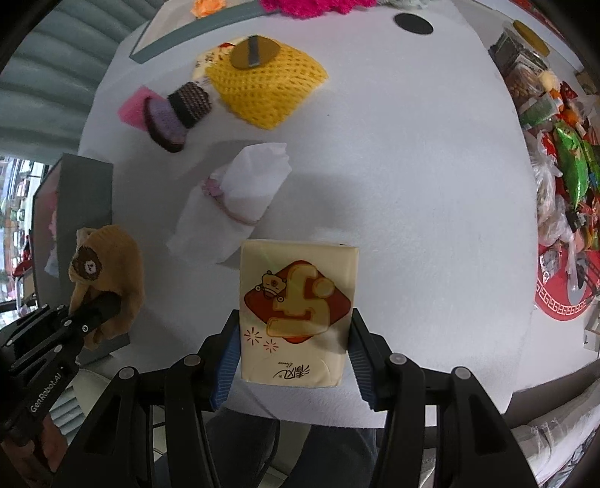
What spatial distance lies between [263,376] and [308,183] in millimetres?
153

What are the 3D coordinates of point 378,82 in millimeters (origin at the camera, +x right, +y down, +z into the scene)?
(79, -161, 181)

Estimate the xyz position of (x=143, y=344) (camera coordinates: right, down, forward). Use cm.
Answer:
(-21.0, 13.2, 23.8)

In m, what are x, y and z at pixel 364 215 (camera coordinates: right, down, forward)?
(0.053, -0.024, 0.187)

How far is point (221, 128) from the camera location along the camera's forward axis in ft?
0.692

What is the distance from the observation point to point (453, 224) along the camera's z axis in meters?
0.172

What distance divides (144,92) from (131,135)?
112mm

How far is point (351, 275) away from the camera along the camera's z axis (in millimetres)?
96

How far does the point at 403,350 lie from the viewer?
0.180 m

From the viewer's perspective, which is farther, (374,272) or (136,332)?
(136,332)

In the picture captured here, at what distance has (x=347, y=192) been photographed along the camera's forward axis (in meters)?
0.189

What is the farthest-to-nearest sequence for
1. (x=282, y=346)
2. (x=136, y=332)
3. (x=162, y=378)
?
(x=136, y=332) → (x=282, y=346) → (x=162, y=378)

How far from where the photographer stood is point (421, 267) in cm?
17.8

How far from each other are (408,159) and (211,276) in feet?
0.695

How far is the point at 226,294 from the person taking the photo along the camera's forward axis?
0.210 meters

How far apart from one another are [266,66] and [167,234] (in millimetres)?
198

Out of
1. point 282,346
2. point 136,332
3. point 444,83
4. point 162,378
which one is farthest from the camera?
point 136,332

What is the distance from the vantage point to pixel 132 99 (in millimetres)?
162

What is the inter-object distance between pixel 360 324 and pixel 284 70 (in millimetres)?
210

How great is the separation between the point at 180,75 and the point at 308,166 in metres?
0.241

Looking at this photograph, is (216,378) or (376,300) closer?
(216,378)

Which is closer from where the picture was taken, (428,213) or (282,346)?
(282,346)

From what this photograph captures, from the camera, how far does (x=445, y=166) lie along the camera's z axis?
0.564ft
